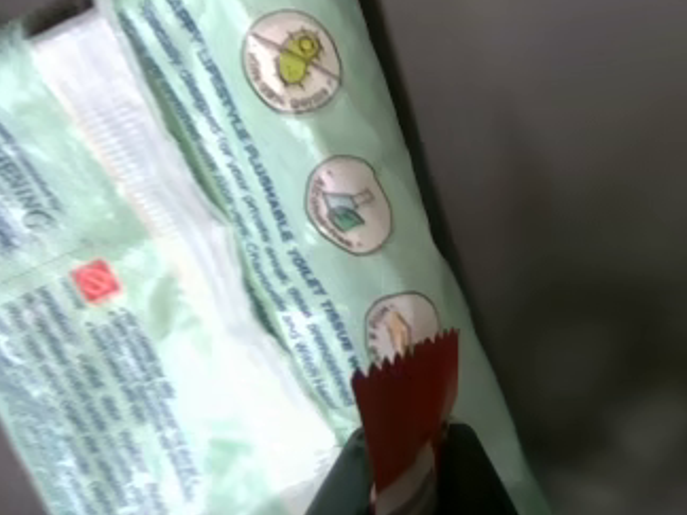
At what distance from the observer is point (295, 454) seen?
0.349 feet

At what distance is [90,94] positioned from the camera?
0.323 feet

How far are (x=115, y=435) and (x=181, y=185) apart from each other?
0.042 meters

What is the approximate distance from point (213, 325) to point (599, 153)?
0.071 meters

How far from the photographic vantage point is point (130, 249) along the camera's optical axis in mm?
106

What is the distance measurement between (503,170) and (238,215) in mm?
48

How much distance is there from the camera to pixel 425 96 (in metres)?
0.118

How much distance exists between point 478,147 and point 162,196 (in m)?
0.054

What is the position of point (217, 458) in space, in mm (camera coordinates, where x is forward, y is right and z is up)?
(110, -19, -31)

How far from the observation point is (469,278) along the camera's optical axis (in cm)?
12.5

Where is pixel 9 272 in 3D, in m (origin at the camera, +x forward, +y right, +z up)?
(0.109, -0.050, -0.002)

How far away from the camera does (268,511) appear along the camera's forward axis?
0.109 m

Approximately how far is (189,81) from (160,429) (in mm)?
53

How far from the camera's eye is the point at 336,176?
100 mm

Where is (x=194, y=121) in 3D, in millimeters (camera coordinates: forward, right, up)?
(98, -21, 19)

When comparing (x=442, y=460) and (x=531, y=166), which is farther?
(x=531, y=166)

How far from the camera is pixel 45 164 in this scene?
4.11 inches

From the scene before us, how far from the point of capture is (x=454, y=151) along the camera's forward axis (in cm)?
12.0

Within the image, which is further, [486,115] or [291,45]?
[486,115]

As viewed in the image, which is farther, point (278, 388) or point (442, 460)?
point (278, 388)

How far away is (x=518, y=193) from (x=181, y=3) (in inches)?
2.50
